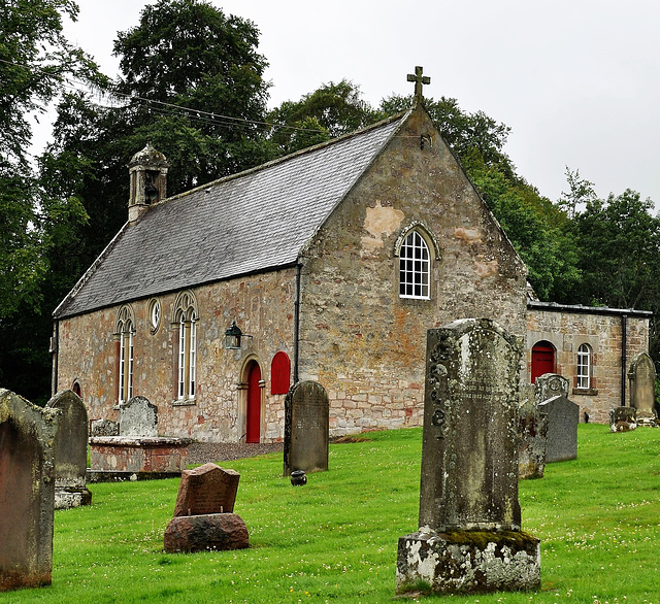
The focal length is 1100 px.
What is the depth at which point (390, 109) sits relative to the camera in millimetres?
62656

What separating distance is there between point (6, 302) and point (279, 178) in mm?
11207

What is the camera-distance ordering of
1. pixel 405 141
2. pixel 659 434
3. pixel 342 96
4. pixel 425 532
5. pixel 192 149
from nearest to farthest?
pixel 425 532
pixel 659 434
pixel 405 141
pixel 192 149
pixel 342 96

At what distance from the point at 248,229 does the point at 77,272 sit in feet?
65.6

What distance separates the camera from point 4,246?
3891 centimetres

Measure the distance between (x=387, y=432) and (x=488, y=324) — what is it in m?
19.3

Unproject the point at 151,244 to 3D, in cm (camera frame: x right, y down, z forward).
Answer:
(-699, -224, 4297)

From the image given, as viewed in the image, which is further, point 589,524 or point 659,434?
point 659,434

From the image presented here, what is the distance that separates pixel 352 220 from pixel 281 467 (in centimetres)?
1013

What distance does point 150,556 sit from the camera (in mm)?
12938

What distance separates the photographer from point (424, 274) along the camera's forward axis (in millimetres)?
32562

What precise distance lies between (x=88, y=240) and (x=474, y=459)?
4649cm

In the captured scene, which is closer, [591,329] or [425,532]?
[425,532]

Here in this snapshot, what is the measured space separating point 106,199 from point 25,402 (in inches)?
1781

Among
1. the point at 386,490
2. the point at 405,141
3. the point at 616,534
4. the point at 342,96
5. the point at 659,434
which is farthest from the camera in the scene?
the point at 342,96

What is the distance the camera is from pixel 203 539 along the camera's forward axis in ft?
43.3

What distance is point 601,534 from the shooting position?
12984mm

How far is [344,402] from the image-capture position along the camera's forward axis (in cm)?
3048

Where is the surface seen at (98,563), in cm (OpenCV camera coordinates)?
(-268, 303, 1273)

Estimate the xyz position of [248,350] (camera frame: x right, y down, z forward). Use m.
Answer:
(-2.41, 1.44, 32.34)

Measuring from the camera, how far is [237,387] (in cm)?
3272

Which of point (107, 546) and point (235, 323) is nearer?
point (107, 546)

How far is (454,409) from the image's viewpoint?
10.3 metres
